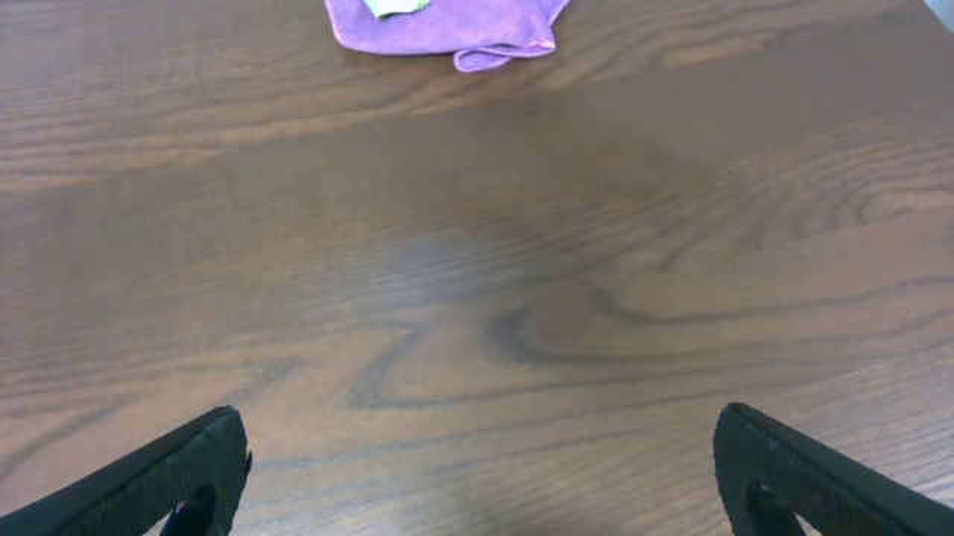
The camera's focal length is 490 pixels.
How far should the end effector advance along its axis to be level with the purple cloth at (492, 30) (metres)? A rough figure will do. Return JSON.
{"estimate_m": 0.35}
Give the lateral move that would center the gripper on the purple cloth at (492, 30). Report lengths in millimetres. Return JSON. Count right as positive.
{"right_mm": 13}
